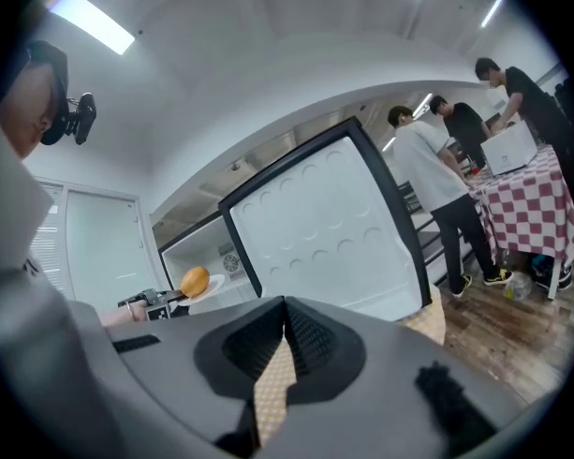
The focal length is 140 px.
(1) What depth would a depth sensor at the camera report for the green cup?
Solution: I can't see the green cup here.
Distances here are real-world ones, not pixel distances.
(2) Between the spot at 285,196 and the spot at 317,139, what's the distance?
Solution: Somewhere around 14.0 cm.
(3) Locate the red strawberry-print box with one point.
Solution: I don't see the red strawberry-print box anywhere in the frame.
(4) Camera distance of the bun?
Solution: Depth: 30.5 cm.
